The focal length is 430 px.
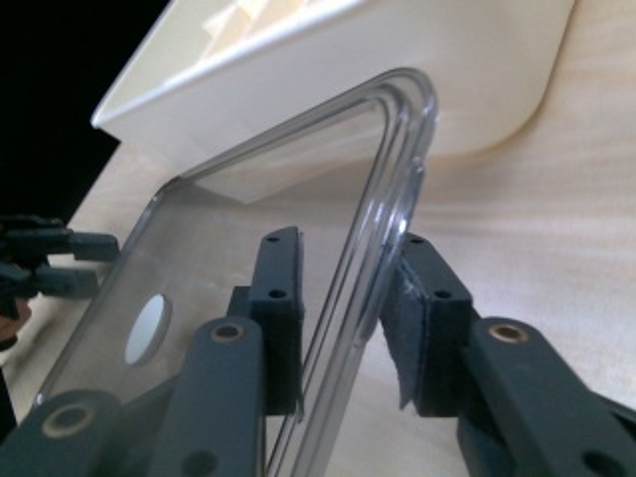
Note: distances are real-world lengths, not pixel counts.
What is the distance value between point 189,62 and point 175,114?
15.3 centimetres

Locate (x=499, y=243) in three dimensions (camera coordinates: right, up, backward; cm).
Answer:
(5.7, -0.2, -13.8)

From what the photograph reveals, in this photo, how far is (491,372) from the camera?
0.202ft

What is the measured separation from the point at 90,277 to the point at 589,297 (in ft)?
0.99

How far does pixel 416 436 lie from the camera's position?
0.402ft

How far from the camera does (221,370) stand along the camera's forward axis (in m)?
0.06

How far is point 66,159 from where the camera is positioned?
1.12 m

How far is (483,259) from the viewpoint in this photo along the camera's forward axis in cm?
13.9

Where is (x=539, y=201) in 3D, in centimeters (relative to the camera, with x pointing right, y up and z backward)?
(7.0, 1.2, -13.9)

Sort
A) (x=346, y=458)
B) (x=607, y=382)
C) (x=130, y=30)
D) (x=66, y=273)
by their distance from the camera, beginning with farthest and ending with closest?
1. (x=130, y=30)
2. (x=66, y=273)
3. (x=346, y=458)
4. (x=607, y=382)

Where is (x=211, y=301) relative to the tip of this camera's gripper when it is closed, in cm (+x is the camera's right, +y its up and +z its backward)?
(-6.2, -2.7, -11.6)

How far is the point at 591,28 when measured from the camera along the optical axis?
16.1 cm

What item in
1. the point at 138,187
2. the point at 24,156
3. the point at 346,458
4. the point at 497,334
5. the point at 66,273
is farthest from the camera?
the point at 24,156

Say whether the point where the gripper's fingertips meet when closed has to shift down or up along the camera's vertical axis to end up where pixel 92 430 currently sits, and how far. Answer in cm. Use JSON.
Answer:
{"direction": "down", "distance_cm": 1.7}

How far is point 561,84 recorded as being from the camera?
15.6cm

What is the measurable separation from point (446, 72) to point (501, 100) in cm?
2.4

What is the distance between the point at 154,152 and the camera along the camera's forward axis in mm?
294

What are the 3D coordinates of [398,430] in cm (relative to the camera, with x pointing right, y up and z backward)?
(2.3, -5.6, -12.7)

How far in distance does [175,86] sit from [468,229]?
5.48 inches

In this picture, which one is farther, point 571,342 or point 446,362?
point 571,342

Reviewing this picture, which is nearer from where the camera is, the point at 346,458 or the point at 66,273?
the point at 346,458

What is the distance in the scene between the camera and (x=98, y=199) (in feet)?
1.66

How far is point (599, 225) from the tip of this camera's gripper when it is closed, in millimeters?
75

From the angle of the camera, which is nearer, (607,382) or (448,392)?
(448,392)

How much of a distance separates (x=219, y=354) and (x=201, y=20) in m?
0.37

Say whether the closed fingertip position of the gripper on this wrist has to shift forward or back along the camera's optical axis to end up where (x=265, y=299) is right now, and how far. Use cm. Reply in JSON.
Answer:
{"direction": "back", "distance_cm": 3.9}

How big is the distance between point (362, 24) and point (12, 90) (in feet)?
4.18
